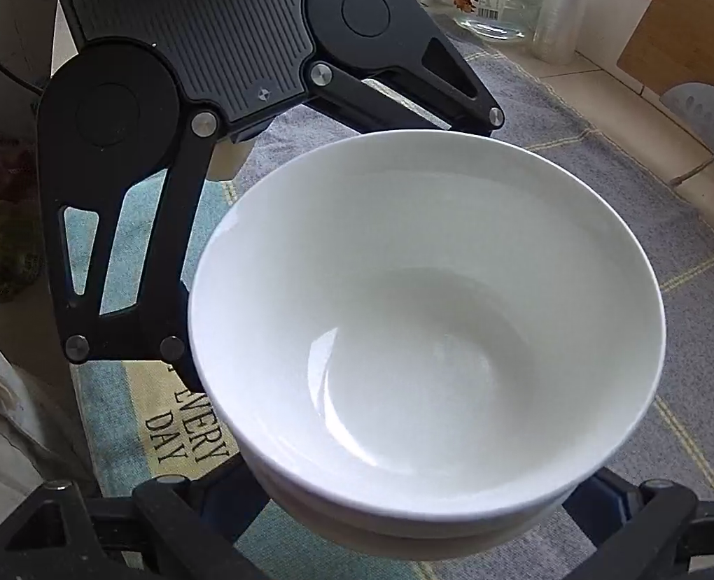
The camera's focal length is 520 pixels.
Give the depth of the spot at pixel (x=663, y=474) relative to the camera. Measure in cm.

The spot at pixel (x=663, y=474) sits about 22.0 cm away.

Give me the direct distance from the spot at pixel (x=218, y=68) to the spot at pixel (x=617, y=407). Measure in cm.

Somewhere around 13.1 cm.

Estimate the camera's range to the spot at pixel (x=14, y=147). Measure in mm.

Somewhere near 1701 mm.

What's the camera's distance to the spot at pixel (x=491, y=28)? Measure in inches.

It's 20.1 in away.

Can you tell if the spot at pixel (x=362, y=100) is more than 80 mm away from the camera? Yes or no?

yes

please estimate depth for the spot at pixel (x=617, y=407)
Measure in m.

0.093 m, roughly.

